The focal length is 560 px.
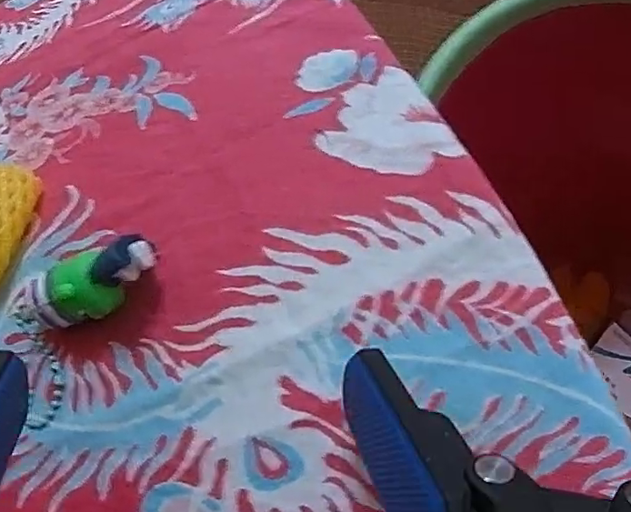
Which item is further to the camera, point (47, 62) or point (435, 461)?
point (47, 62)

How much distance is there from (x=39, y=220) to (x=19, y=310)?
4.8cm

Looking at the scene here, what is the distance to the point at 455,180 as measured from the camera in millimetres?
171

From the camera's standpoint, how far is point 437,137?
18.2 cm

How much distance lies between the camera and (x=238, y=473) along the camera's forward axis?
0.452 feet

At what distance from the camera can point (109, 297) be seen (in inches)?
6.31

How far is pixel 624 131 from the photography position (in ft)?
0.958

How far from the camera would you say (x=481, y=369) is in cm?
14.0

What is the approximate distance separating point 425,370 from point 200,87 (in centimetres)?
14.7

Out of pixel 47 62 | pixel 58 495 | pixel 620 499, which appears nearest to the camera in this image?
pixel 620 499

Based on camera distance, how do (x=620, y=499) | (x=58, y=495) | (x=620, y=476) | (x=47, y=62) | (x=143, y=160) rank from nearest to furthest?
(x=620, y=499)
(x=620, y=476)
(x=58, y=495)
(x=143, y=160)
(x=47, y=62)

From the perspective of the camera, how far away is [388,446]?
4.06 inches

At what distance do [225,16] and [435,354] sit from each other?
18.5 cm

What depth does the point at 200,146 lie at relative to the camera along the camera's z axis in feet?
0.661

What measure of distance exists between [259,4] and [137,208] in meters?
0.121

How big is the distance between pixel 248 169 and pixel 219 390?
78 millimetres

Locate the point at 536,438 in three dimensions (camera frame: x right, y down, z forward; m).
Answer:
(0.057, 0.045, 0.127)

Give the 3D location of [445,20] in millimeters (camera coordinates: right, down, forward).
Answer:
(170, -278, 628)

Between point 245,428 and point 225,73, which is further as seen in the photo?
point 225,73

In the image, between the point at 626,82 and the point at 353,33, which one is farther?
the point at 626,82

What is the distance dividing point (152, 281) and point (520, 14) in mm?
212

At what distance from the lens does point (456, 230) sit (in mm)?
162

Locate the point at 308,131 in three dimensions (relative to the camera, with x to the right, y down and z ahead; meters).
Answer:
(-0.002, -0.044, 0.194)
